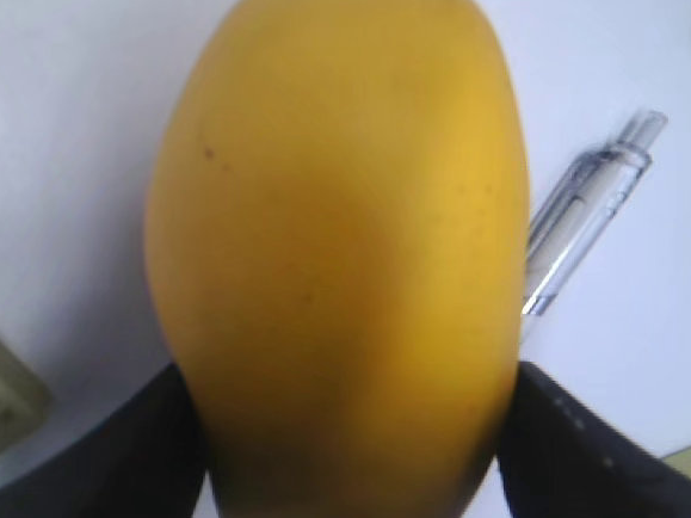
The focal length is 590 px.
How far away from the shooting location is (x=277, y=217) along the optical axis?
0.071 meters

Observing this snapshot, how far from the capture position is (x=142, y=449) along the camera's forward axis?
86 millimetres

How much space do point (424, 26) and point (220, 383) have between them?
54 mm

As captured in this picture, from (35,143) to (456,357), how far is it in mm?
82

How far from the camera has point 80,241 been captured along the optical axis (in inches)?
4.45

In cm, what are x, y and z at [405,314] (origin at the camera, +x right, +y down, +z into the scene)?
(0.8, 0.7, 7.5)

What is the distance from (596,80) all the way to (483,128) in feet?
0.283

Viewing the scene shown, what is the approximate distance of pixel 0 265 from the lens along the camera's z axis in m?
0.109

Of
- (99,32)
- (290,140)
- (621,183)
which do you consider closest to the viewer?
(290,140)

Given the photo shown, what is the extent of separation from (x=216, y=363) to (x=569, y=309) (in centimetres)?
11.4

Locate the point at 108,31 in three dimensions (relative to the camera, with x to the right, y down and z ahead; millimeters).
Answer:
(-42, -41, 104)

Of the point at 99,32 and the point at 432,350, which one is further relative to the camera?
the point at 99,32

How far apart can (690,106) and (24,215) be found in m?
0.160

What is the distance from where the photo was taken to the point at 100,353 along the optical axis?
0.121m

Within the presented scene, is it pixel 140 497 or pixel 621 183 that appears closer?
pixel 140 497

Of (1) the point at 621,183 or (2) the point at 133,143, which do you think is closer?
(2) the point at 133,143

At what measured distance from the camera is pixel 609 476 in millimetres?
78

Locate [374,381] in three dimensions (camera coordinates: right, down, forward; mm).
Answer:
(4, 16, 78)

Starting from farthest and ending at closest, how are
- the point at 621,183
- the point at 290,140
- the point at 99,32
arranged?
the point at 621,183 > the point at 99,32 > the point at 290,140

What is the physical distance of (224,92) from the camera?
7.1 cm

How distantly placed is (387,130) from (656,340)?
145 mm

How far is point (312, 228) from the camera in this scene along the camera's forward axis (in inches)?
2.79

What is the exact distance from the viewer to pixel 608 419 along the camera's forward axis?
0.592 feet
